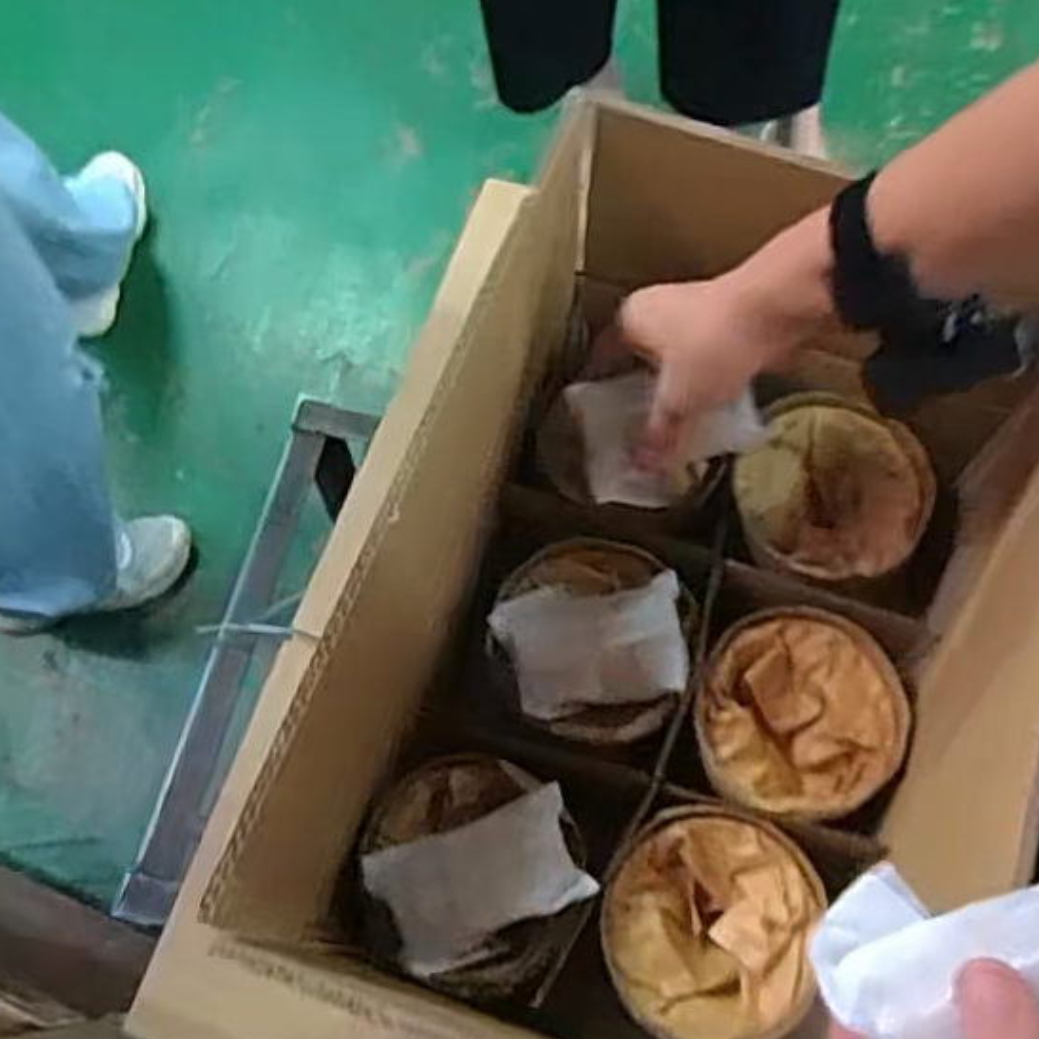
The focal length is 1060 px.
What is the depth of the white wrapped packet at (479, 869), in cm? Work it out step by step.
Endpoints: (365, 891), (566, 811)
Physical size: about 11.0 cm
Size in the image = sqrt((566 - 365)^2 + (891 - 811)^2) = 216 px
Depth = focal length * physical size / size in the image = 1060 * 11.0 / 216 = 54.0 cm
